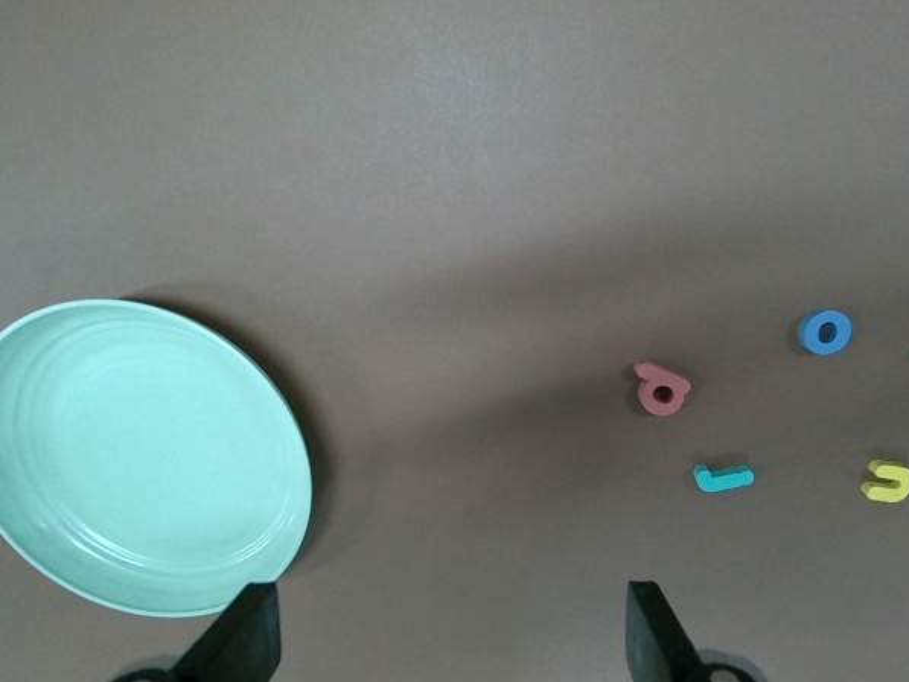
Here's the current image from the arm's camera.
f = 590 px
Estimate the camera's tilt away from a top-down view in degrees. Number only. 15
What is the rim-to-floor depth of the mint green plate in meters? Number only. 0.02
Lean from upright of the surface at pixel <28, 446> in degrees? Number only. 66
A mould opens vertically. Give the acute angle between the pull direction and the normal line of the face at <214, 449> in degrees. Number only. 2
